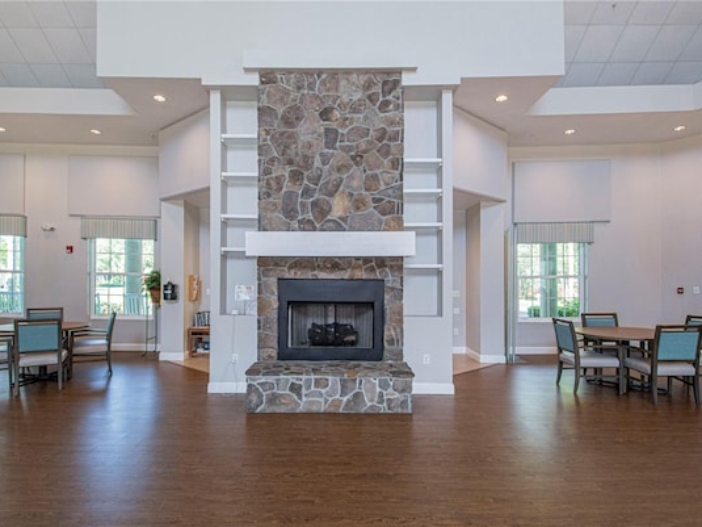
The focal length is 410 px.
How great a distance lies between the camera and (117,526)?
2376 millimetres

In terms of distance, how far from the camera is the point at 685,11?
20.0 feet

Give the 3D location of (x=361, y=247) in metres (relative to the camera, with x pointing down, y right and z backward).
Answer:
(-0.18, 0.11, -4.80)

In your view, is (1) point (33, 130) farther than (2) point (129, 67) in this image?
Yes

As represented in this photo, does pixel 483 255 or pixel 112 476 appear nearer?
pixel 112 476

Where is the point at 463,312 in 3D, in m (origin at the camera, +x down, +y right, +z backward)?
(0.92, 2.14, -7.94)

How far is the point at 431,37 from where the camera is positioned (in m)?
5.16

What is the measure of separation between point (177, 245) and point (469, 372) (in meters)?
5.30

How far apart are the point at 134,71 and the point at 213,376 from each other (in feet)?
12.8

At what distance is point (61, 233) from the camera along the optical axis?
775 cm

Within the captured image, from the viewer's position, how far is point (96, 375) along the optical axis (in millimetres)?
5874

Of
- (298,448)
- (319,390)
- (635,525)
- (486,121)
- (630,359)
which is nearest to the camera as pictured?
(635,525)

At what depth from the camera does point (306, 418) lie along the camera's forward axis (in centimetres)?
419

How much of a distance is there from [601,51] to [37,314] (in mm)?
9752

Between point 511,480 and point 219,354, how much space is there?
3569 mm

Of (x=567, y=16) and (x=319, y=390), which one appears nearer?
(x=319, y=390)

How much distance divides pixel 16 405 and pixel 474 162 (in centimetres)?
682

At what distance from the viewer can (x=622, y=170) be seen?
318 inches

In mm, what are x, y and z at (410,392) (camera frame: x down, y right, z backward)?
(1372, 623, -4418)

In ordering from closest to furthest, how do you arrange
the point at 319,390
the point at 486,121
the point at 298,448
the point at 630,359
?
1. the point at 298,448
2. the point at 319,390
3. the point at 630,359
4. the point at 486,121

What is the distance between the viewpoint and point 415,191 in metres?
5.29

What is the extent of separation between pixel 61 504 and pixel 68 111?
597 centimetres

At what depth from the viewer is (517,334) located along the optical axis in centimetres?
801
